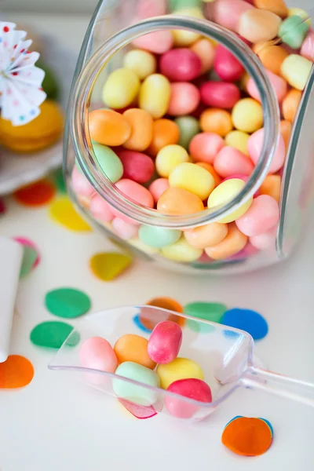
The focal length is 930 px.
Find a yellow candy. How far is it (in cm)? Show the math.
Pixel: (178, 371)
Edge pixels: (158, 374), (200, 367)
Span in pixels = √((200 - 158)² + (374 - 367)²) = 43 px
True span ≈ 1.9 cm
Distance = focal length · true span / span in pixels = 930 · 1.9 / 43 = 41.1 cm
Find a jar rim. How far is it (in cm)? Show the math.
Pixel: (87, 145)
Edge pixels: (74, 148), (272, 89)
Span in pixels = √((272 - 74)² + (148 - 89)²) = 207 px
True span ≈ 9.4 cm
Distance = focal length · true span / span in pixels = 930 · 9.4 / 207 = 42.2 cm
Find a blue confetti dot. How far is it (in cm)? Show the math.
Pixel: (246, 322)
Edge pixels: (224, 314), (268, 330)
Span in pixels = √((268 - 224)² + (330 - 314)²) = 47 px
True span ≈ 2.3 cm
Distance = focal length · true span / span in pixels = 930 · 2.3 / 47 = 45.5 cm
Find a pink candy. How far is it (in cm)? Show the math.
Pixel: (187, 392)
Edge pixels: (168, 410), (206, 384)
Span in pixels = √((206 - 168)² + (410 - 384)²) = 46 px
True span ≈ 2.0 cm
Distance = focal length · true span / span in pixels = 930 · 2.0 / 46 = 40.4 cm
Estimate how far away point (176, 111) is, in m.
0.472
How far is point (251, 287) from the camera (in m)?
0.467
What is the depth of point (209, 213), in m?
0.423
